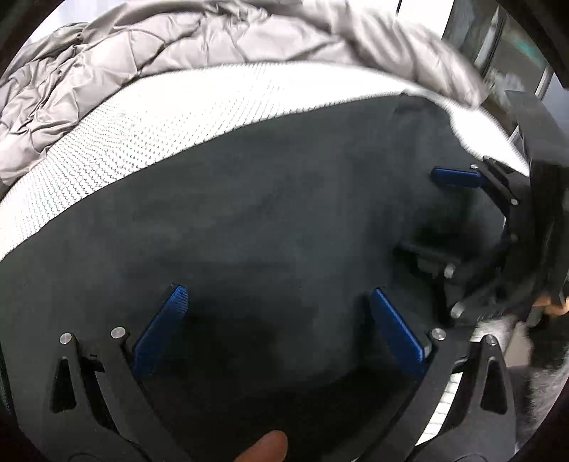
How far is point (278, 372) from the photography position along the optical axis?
3.90 inches

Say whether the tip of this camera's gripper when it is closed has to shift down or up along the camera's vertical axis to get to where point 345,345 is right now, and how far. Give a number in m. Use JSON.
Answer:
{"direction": "down", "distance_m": 0.033}

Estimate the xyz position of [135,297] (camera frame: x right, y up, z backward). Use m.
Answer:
(-0.093, -0.046, -0.115)

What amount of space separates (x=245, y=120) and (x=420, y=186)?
0.21 m

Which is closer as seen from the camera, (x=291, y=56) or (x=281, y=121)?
(x=281, y=121)

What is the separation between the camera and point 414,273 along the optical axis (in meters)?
0.13

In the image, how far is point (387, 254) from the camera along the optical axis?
0.14 m

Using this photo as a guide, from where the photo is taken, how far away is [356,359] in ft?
0.34

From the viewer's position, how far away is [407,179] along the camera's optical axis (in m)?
0.17

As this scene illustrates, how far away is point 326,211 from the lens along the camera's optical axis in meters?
0.15

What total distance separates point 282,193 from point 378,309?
10.4cm

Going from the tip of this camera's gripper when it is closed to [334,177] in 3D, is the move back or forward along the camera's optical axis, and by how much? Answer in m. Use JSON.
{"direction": "forward", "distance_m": 0.041}

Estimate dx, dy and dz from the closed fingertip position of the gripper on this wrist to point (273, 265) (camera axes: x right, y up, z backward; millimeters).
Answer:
(-3, 11, -3)

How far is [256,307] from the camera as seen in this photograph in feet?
0.39

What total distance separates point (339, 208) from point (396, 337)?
0.331ft

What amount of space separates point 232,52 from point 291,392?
1.917 ft

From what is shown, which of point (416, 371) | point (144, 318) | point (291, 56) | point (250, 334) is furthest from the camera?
point (291, 56)

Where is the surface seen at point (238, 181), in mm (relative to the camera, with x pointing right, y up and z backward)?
(-31, 35, -165)

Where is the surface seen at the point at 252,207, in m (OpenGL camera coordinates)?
(-0.019, 0.014, -0.154)

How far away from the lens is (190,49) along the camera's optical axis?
1.122 ft

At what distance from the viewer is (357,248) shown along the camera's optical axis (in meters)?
0.14

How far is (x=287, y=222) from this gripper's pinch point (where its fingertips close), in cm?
4.3

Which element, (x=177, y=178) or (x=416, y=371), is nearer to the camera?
(x=416, y=371)

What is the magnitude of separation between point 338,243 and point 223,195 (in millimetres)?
89

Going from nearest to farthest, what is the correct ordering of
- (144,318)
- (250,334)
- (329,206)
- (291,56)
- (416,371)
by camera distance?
(416,371) → (144,318) → (250,334) → (329,206) → (291,56)

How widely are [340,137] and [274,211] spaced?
0.358 feet

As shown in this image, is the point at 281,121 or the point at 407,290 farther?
the point at 281,121
